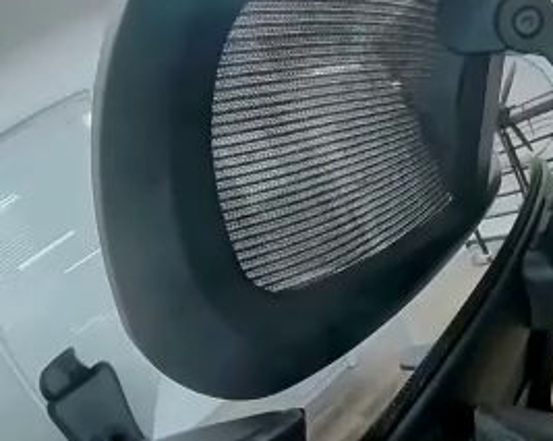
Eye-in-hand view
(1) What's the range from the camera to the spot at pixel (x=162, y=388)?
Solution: I'd say 1.41 m.
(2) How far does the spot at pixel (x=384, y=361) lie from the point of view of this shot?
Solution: Somewhere near 1.73 m.
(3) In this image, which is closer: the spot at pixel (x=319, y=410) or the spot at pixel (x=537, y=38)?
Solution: That's the spot at pixel (x=537, y=38).
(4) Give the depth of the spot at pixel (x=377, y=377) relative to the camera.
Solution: Close to 1.61 m.
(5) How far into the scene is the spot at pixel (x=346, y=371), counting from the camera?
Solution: 1.89 m.
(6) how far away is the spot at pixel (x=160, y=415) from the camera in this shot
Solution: Its depth is about 1.04 m.
